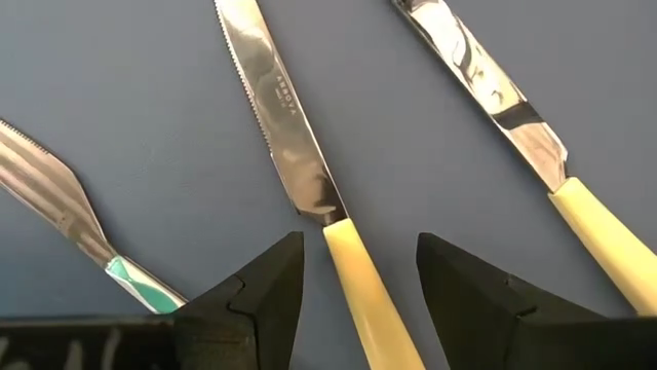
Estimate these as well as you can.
if the hand moves 20 mm straight ahead, does it still fall short of the green-handled knife at (37, 178)
(yes/no)
=> no
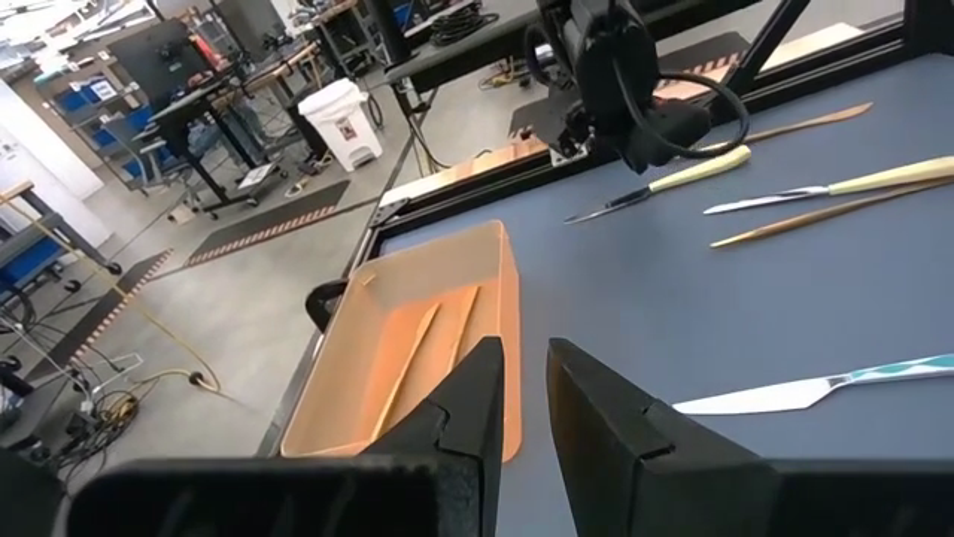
if the hand moves 110 mm straight ahead, does it still fall short of the teal-and-white patterned handle
(yes/no)
=> yes
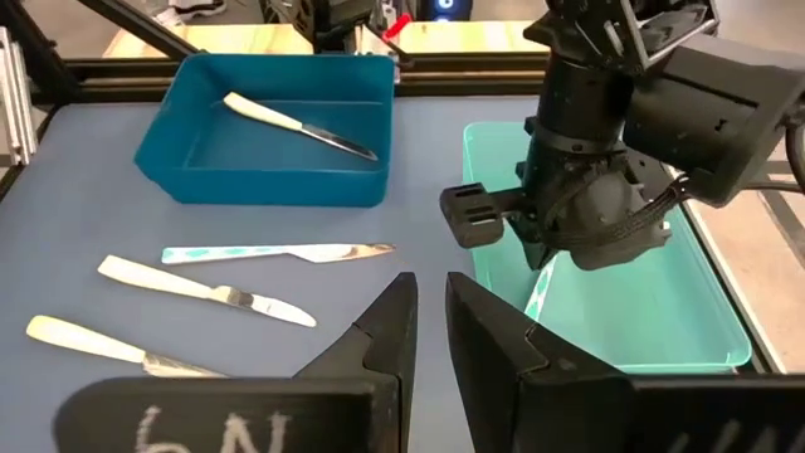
if the hand moves 400 mm straight ahead, does it still fall short of the silvery knife at (320, 253)
(yes/no)
=> no
